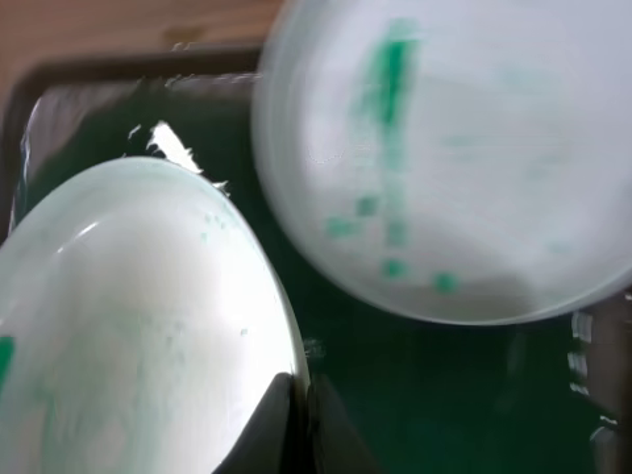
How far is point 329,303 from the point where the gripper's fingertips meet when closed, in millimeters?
130

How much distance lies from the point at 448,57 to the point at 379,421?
177 mm

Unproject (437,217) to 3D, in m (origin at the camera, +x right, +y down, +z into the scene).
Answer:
(0.057, -0.009, 0.202)

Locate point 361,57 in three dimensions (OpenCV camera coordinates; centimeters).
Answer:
(2.2, -8.7, 20.8)

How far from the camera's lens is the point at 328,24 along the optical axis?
204mm

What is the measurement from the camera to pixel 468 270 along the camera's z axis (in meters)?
0.200

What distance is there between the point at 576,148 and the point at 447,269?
0.242 feet

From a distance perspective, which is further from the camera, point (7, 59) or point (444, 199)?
point (7, 59)

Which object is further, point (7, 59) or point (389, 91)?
point (7, 59)

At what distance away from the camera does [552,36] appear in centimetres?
18.1

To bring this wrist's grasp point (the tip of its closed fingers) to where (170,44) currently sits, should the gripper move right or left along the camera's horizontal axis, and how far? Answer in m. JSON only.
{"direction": "left", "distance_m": 0.091}

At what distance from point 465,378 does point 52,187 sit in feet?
0.962

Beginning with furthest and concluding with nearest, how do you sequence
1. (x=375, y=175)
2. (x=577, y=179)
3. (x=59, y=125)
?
(x=59, y=125) → (x=375, y=175) → (x=577, y=179)

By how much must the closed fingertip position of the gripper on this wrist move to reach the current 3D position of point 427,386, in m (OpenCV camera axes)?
(0.057, 0.037, 0.111)

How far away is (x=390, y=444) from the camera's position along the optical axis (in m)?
0.210

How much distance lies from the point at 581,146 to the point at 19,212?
1.162ft

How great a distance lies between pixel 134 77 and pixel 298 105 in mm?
134

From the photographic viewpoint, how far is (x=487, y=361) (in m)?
0.198

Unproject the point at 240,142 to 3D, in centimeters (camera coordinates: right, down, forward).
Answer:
(-4.4, -5.5, 24.9)

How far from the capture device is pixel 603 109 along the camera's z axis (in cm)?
17.7

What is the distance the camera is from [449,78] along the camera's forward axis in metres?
0.196

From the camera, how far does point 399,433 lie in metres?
0.209

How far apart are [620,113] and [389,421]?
0.169 metres

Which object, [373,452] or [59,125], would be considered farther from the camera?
[59,125]

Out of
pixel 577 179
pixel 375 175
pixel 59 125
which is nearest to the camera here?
pixel 577 179

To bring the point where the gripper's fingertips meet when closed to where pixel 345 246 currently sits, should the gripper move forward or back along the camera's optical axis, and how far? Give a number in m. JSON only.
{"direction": "forward", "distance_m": 0.119}

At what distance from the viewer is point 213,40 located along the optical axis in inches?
10.32
